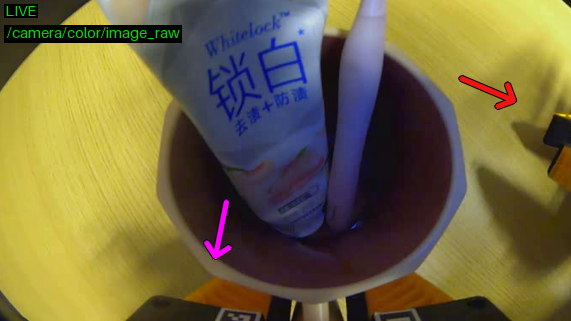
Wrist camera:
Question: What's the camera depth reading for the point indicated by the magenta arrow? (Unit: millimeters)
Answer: 70 mm

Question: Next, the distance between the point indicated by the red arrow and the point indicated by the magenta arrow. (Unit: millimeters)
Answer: 252 mm

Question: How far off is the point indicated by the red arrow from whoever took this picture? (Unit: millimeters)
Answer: 169 mm

